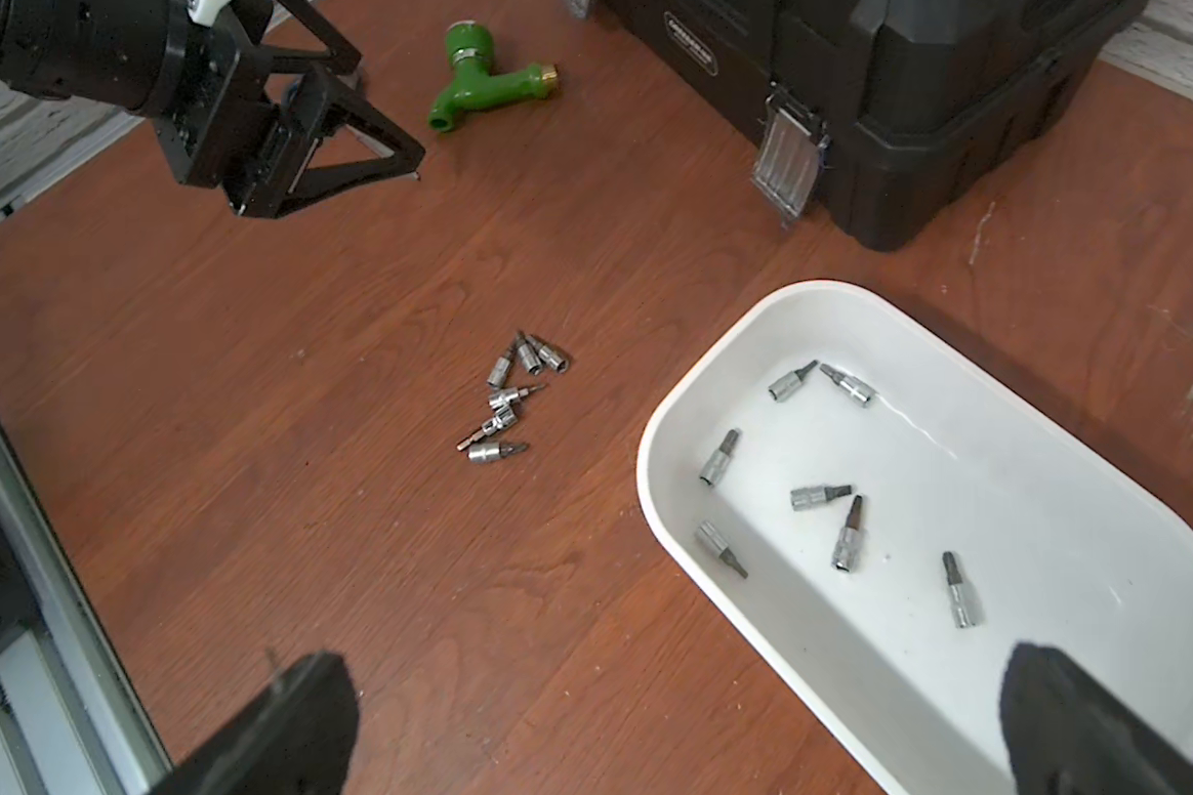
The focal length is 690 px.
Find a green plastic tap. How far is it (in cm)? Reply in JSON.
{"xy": [480, 88], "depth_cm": 54.1}
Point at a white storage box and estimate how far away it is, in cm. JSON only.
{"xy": [1095, 575], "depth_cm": 34.6}
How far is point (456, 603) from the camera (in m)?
0.379
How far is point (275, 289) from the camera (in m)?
0.495
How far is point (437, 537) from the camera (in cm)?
39.8
